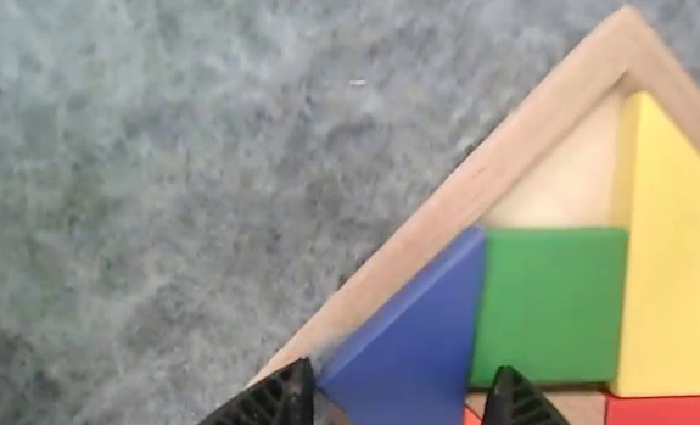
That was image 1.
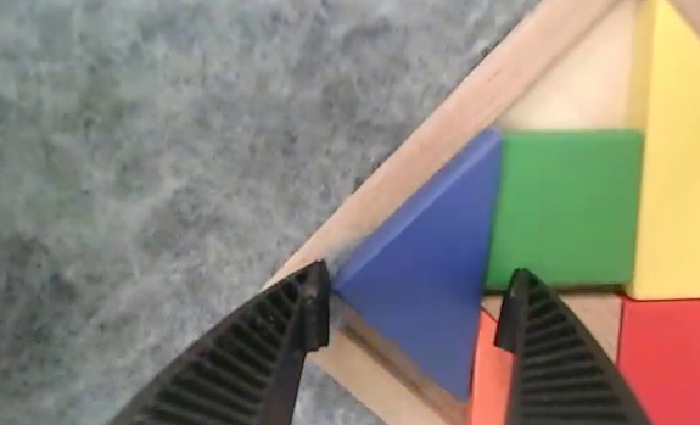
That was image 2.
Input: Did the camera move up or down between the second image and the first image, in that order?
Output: Up
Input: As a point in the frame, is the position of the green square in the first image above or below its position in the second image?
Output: Below
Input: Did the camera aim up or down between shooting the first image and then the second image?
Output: Down
